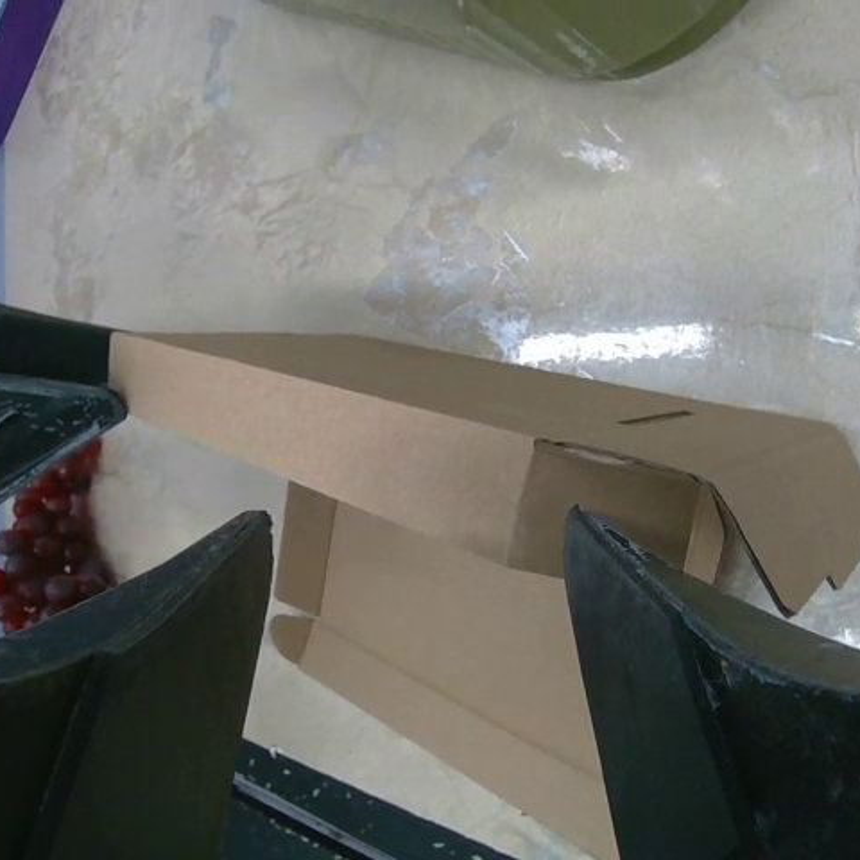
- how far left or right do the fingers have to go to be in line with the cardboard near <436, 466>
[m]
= 0.005 to the right
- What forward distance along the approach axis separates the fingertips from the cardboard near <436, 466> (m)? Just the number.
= 0.023
